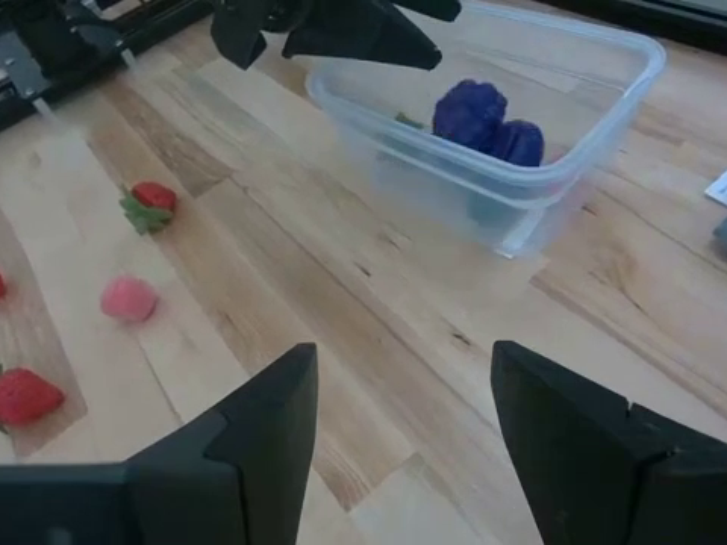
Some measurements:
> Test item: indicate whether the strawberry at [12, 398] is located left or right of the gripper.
left
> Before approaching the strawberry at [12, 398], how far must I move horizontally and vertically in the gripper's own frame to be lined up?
8.3 inches left; 4.3 inches down
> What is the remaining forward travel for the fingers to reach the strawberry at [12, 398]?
5.6 inches
